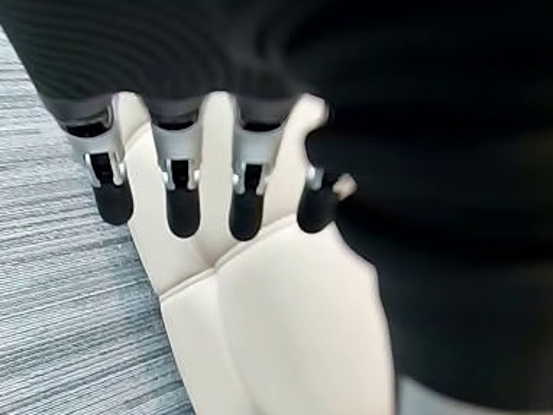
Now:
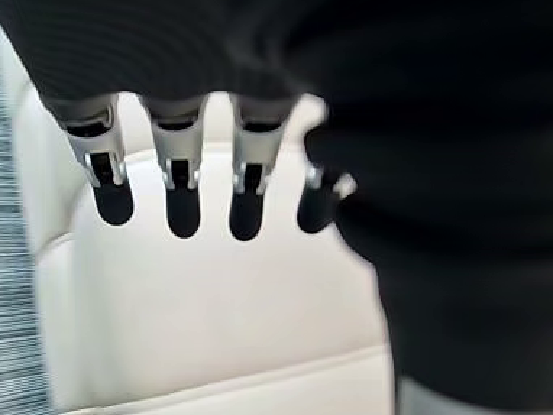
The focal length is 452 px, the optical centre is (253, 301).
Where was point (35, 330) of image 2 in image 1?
[156, 348]
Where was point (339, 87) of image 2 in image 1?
on the gripper
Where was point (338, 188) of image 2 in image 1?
on the gripper
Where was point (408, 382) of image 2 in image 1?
on the gripper
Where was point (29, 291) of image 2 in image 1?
[144, 313]
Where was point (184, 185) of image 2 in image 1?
on the gripper
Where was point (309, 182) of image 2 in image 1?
on the gripper
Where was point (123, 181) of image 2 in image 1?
on the gripper
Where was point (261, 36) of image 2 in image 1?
on the gripper
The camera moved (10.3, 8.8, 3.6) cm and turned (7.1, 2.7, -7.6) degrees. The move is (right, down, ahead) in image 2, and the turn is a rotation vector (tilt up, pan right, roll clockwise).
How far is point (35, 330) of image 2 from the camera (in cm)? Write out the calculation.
Match in image 1: (156, 348)
Lens distortion: small
Without the rotation = (156, 348) rotated by (-7.1, -2.7, 7.6) degrees = (122, 391)
Shift in x = 122 - 35 = 87 px
Pixels from centre = 122 - 253 = -131 px
Depth = (focal length * move right - pixels from centre * move ahead) / shift = (452 * 10.3 - (-131) * 3.6) / 87 = (4655.6 - (-471.6)) / 87 = 5127.2 / 87 = 58.9 cm
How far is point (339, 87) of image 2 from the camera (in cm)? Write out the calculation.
Match in image 1: it moves with the camera, so can't triangulate
Estimated depth ≈ 6.0 cm
